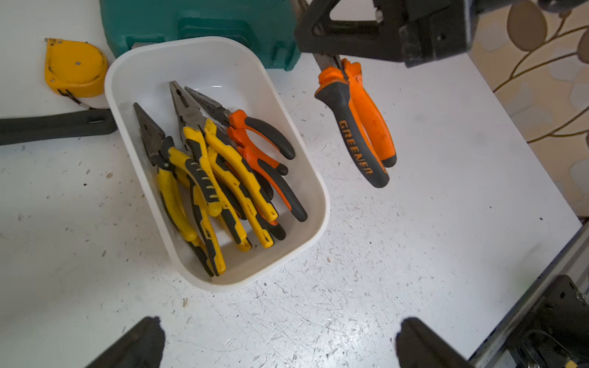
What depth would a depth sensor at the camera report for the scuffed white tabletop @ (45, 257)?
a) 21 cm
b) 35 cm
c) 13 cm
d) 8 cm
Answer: a
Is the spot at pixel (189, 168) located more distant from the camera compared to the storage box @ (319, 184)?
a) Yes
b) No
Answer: b
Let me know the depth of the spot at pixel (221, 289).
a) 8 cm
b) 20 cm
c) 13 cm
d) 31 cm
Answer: b
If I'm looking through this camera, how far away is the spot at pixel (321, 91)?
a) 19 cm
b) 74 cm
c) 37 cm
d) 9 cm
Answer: a
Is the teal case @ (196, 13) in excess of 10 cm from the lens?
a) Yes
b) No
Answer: a
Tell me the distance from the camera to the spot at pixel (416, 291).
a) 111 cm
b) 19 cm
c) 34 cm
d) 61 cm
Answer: c
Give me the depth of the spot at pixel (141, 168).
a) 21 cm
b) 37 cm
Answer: a
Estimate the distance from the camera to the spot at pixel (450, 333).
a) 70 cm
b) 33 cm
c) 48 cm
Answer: b
